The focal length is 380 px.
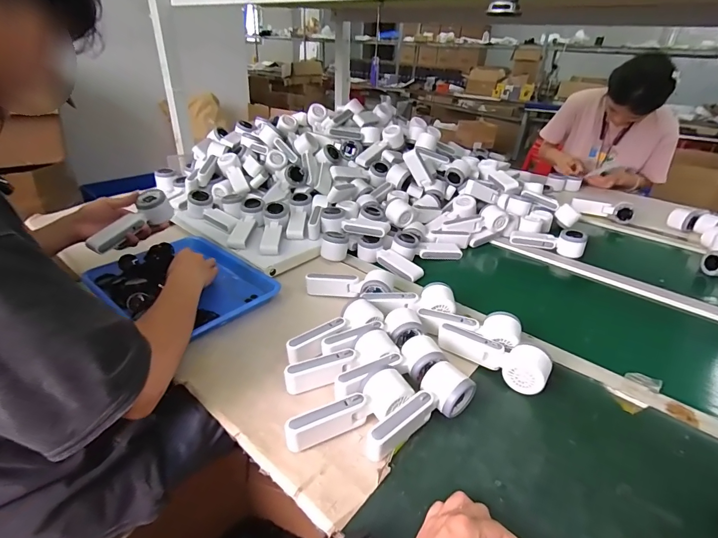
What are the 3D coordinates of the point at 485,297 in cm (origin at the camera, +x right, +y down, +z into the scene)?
(33.5, 7.7, 102.3)

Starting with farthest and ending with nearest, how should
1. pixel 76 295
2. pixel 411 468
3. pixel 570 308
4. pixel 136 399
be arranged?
1. pixel 570 308
2. pixel 411 468
3. pixel 136 399
4. pixel 76 295

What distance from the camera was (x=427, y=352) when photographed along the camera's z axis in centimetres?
55.9

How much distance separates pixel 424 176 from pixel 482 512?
2.699 ft

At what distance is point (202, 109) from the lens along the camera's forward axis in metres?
2.552

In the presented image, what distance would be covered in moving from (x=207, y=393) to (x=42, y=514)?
27.3 cm

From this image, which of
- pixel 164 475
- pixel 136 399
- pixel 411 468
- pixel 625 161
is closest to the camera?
pixel 136 399

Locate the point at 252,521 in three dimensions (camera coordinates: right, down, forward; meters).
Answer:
(-0.247, 0.587, 0.892)

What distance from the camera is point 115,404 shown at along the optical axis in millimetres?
402

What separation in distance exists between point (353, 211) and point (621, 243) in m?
0.837

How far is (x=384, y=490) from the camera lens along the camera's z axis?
43.5 cm

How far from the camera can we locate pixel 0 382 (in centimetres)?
35.7

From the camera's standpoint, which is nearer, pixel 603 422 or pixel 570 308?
pixel 603 422

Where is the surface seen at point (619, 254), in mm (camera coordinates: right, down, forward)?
(789, -44, 1166)

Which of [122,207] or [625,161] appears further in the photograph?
[625,161]

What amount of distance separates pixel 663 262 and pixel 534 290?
1.505 feet

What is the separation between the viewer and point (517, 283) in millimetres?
999

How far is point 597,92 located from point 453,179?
2.658 ft

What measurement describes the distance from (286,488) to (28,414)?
273 mm

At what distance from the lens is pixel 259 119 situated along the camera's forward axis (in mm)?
1286

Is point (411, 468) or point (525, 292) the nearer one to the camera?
point (411, 468)

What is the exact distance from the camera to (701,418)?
53.1cm

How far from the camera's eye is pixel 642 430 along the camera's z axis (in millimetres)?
511
